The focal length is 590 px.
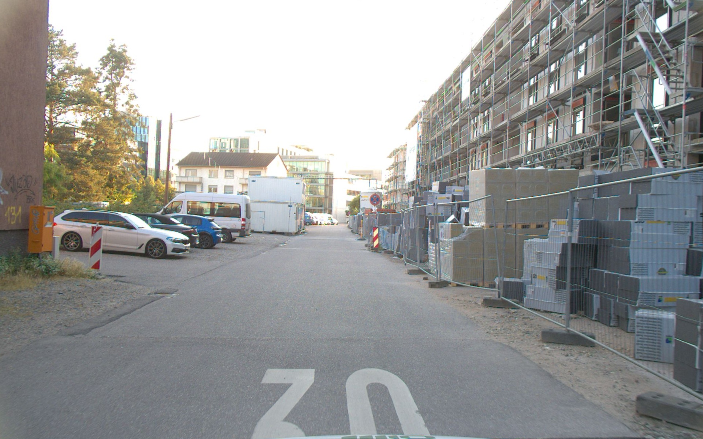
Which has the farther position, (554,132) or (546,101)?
(554,132)

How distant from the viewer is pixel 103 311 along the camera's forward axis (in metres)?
9.49

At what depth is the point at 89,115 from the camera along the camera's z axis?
58.8 m

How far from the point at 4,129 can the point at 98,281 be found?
3.50 m

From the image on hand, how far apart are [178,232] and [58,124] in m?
45.5

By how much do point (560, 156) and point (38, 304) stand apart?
21555 mm

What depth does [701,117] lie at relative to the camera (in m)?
16.9

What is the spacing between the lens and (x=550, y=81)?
28.3 m

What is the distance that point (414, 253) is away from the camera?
1911 cm

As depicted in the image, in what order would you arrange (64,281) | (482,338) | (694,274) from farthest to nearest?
(64,281)
(482,338)
(694,274)

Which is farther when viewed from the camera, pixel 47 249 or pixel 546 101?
pixel 546 101

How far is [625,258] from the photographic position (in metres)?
9.34

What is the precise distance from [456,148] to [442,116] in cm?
596

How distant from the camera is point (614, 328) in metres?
9.03

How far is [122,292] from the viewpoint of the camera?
38.5 feet

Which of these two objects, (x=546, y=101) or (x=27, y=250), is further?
(x=546, y=101)

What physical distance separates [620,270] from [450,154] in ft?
121

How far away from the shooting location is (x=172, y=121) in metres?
38.0

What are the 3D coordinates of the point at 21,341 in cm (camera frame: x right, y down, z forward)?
(-412, 147, 725)

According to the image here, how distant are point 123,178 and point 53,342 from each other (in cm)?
6191

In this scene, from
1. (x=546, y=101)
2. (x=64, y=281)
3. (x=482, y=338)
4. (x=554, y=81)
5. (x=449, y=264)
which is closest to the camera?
(x=482, y=338)

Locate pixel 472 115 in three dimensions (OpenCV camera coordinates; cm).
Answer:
(810, -674, 4170)

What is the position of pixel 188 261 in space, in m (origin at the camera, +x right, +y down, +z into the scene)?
(-5.70, 1.48, 19.95)
